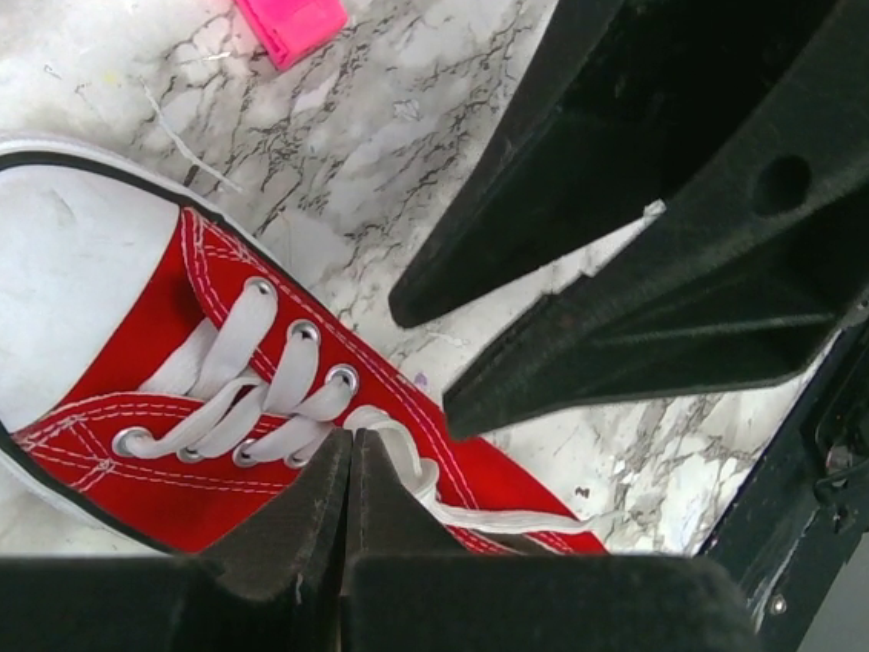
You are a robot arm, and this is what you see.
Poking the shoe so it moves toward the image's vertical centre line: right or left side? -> left
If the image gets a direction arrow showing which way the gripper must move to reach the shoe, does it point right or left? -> left
